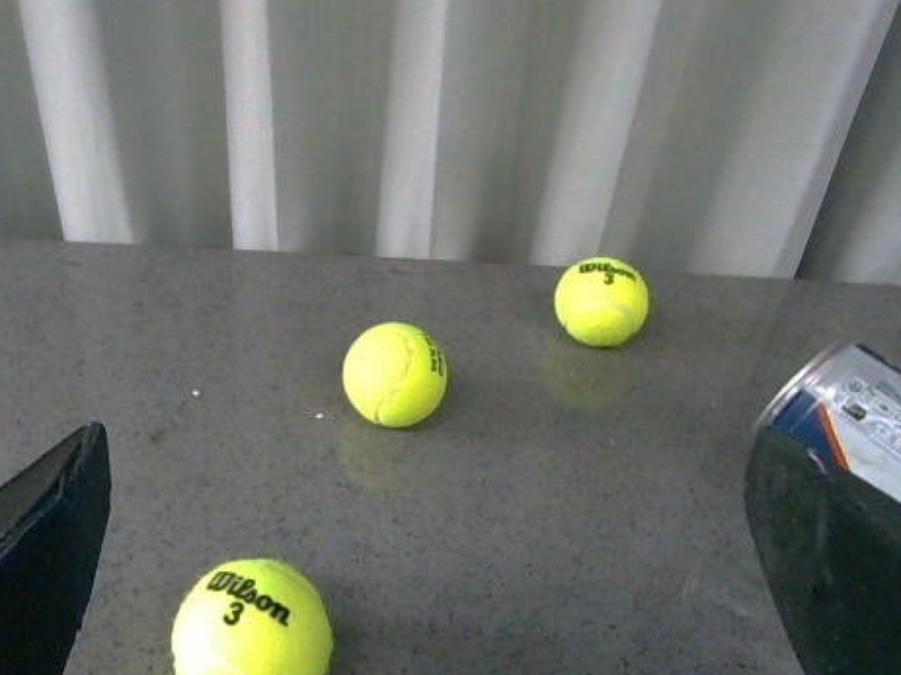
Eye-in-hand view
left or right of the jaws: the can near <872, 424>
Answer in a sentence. The answer is right.
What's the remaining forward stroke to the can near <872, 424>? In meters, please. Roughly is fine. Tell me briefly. 0.19 m in the pointing direction.
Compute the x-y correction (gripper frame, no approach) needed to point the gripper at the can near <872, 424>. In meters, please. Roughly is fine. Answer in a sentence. Move 0.23 m to the right and 0.16 m down.
